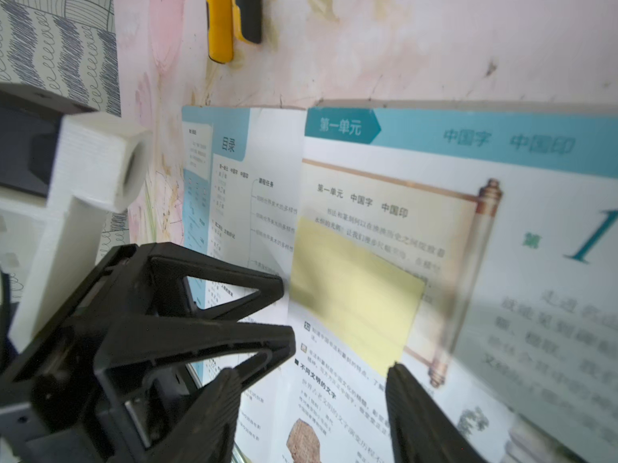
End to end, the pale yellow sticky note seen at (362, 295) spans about 76 millimetres.
